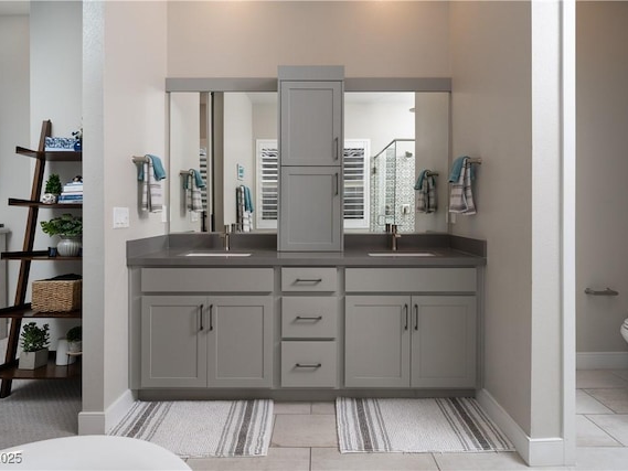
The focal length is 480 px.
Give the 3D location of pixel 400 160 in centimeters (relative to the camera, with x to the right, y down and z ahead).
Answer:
(60, -53, 334)

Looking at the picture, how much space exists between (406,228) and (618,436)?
66.5 inches

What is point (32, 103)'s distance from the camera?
10.2ft

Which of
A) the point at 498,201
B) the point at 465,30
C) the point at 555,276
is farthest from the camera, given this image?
the point at 465,30

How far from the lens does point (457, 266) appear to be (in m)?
2.72

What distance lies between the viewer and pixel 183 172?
3354 mm

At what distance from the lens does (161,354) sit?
2.71 metres

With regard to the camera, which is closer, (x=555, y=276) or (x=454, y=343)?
(x=555, y=276)

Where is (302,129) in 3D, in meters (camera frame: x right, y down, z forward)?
(-0.07, -0.71, 3.18)

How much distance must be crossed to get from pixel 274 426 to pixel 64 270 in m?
1.75

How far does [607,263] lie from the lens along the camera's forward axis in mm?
3312

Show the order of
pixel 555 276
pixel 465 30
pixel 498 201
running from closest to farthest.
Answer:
pixel 555 276
pixel 498 201
pixel 465 30

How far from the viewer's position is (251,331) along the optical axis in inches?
107

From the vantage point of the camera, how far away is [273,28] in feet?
11.0

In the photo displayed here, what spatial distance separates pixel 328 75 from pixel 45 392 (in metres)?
2.68

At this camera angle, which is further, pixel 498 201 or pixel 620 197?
pixel 620 197

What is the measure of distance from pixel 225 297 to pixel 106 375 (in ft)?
2.37

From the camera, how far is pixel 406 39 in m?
3.34

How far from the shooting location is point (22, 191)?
4.23m

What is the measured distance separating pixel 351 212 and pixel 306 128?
25.5 inches

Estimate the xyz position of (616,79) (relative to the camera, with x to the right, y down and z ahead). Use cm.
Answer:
(207, -106, 326)

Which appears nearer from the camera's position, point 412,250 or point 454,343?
point 454,343

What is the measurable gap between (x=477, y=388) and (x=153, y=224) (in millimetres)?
2237
